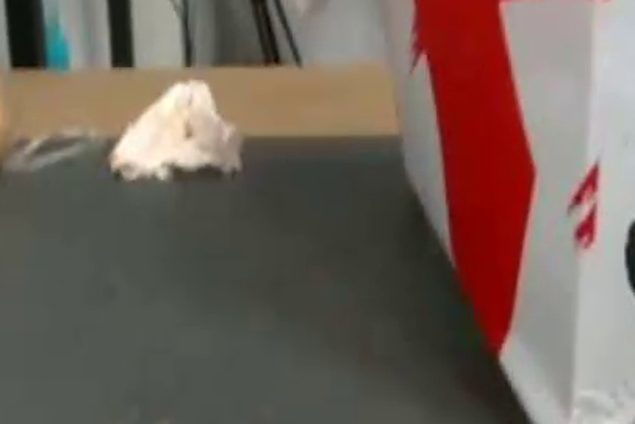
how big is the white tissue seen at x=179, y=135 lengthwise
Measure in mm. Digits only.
85
